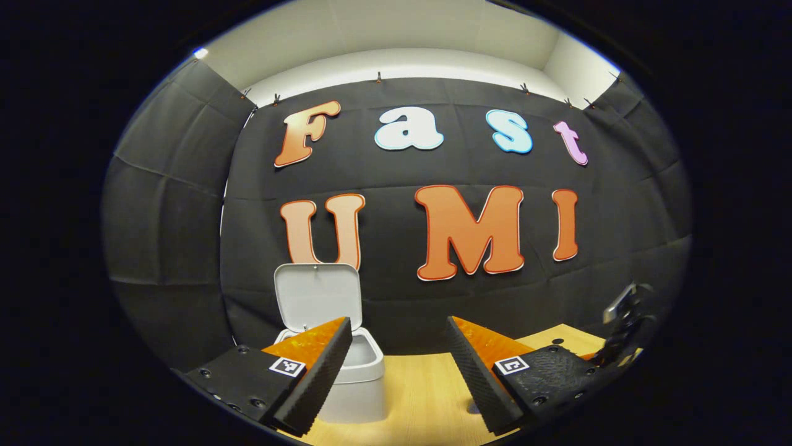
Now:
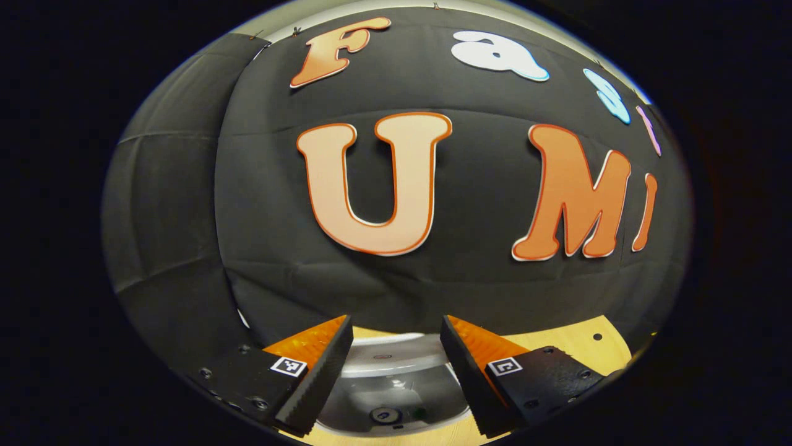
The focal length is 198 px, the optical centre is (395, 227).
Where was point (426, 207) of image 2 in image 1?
[355, 252]
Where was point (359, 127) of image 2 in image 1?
[317, 203]
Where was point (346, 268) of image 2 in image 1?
hidden
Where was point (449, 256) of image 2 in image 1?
[375, 281]
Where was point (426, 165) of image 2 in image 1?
[352, 226]
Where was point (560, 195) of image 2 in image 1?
[445, 232]
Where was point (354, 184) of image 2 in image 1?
[316, 239]
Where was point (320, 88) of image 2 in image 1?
[294, 170]
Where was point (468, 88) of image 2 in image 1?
[380, 171]
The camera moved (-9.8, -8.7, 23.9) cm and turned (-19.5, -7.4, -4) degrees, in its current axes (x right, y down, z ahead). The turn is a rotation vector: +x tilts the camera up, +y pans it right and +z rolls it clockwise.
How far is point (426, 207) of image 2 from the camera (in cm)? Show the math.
Match in image 1: (355, 252)
Lens distortion: small
Without the rotation = (355, 252) rotated by (19.5, 7.4, 4) degrees = (382, 182)
Parallax in x = 382 - 426 = -44 px
Pixels from centre = 382 - 395 = -13 px
Depth = (focal length * move right - pixels from centre * move ahead) / parallax = (198 * (-9.8) - (-13) * 23.9) / (-44) = (-1940.4 - (-310.7)) / (-44) = -1629.7 / (-44) = 37.0 cm
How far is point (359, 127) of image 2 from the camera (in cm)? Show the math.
Match in image 1: (317, 203)
Lens distortion: too large to triangulate
Estimated depth ≈ 35.6 cm
